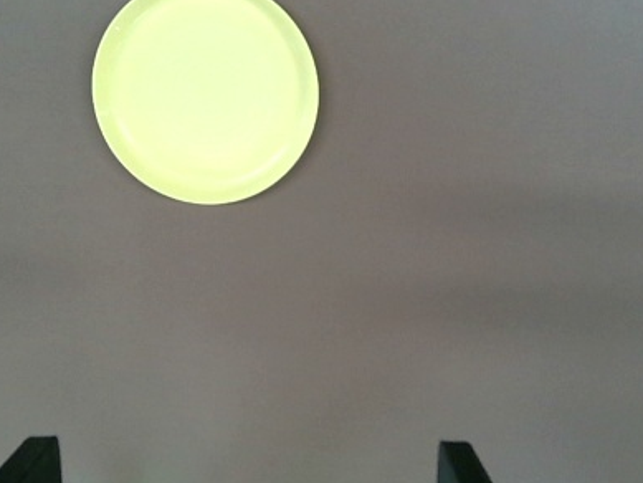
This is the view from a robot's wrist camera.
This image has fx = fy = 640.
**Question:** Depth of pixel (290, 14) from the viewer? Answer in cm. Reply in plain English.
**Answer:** Around 51.4 cm.

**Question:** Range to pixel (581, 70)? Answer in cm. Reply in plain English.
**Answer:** About 53.8 cm from the camera.

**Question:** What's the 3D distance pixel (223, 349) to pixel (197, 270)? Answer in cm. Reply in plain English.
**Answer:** roughly 8.4 cm

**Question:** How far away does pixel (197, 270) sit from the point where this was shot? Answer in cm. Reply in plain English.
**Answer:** It's about 58.6 cm away.

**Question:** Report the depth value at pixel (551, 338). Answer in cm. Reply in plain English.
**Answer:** I'd say 62.0 cm.

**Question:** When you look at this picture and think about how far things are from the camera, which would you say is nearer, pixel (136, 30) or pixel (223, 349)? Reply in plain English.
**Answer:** Pixel (136, 30) is the nearer one.

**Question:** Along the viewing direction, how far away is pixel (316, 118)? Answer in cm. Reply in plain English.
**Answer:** I'd say 54.3 cm.

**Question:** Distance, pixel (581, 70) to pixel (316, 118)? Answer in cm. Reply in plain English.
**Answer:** Close to 22.5 cm.

